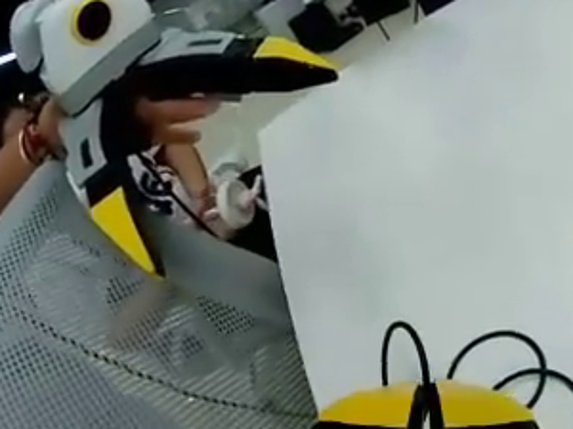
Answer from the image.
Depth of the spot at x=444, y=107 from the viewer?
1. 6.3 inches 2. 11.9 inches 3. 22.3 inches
2

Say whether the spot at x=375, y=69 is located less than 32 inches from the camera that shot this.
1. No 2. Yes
2

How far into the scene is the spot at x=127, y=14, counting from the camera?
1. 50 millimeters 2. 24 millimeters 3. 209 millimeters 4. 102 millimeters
3

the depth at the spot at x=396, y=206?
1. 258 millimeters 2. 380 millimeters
1

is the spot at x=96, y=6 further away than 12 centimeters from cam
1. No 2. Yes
2

